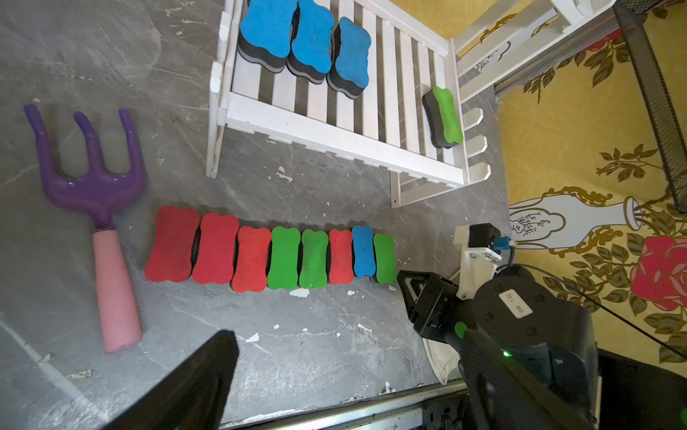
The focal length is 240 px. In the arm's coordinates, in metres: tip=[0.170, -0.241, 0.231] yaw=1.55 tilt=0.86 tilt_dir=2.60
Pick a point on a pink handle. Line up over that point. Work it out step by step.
Pink handle: at (120, 324)
Where the gripper would land: (248, 297)
Error right in the image ≈ -0.109 m
Error up in the image ≈ -0.016 m
Image right, in the arm's axes = (cos(yaw), sin(yaw)) = (cos(1.55), sin(1.55)) = (0.021, 1.000)
Image up, in the arm's axes = (-sin(yaw), cos(yaw)) = (-1.000, 0.021)
Move = error right × image right + error up × image up = -0.109 × (0.021, 1.000) + (-0.016) × (-1.000, 0.021) = (0.014, -0.109) m
Goal = tip + move = (0.170, -0.241) + (0.014, -0.109) = (0.184, -0.350) m
Distance to move = √(0.014² + (-0.109)²) = 0.110 m
Lined up to begin with (within 0.02 m)? 0.110 ≥ 0.02, so no
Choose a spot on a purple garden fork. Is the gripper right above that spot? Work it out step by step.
Purple garden fork: at (94, 194)
Where the gripper would land: (248, 297)
Error right in the image ≈ -0.150 m
Error up in the image ≈ 0.094 m
Image right, in the arm's axes = (cos(yaw), sin(yaw)) = (cos(1.55), sin(1.55)) = (0.021, 1.000)
Image up, in the arm's axes = (-sin(yaw), cos(yaw)) = (-1.000, 0.021)
Move = error right × image right + error up × image up = -0.150 × (0.021, 1.000) + 0.094 × (-1.000, 0.021) = (-0.097, -0.148) m
Goal = tip + move = (0.170, -0.241) + (-0.097, -0.148) = (0.073, -0.389) m
Distance to move = √((-0.097)² + (-0.148)²) = 0.177 m
Lined up (within 0.02 m)? 0.177 ≥ 0.02, so no
